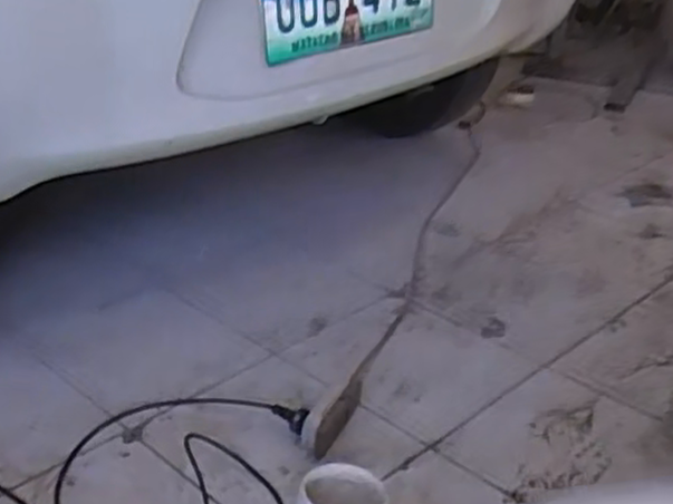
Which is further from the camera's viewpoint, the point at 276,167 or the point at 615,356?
the point at 276,167

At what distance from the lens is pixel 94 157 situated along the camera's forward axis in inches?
45.42

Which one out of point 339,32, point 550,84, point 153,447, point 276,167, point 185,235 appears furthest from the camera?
point 550,84

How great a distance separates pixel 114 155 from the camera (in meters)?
1.181

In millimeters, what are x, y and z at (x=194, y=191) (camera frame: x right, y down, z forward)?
(-280, -117, 1642)

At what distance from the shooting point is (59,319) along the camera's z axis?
4.404 ft

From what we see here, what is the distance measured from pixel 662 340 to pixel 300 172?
29.21 inches

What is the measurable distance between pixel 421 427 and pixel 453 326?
29.3 centimetres

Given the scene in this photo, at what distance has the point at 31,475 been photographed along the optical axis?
3.371 ft

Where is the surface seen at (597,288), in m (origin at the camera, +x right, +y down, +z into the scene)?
(0.449, 0.072, 1.632)

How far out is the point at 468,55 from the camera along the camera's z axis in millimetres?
1584

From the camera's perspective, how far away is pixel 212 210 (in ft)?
5.284

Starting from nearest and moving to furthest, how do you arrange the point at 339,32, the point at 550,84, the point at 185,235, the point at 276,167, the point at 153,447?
the point at 153,447 < the point at 339,32 < the point at 185,235 < the point at 276,167 < the point at 550,84

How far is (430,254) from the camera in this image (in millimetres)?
1671

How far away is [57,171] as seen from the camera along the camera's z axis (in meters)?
1.146

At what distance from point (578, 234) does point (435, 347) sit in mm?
542

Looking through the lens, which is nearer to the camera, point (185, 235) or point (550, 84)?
point (185, 235)

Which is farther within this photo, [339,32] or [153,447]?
[339,32]

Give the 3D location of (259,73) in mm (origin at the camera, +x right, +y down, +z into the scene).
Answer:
(-119, -257, 1262)

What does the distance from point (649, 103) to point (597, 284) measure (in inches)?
40.68

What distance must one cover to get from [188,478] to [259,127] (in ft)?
1.773

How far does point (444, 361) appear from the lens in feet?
4.574

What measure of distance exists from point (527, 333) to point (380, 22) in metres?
0.558
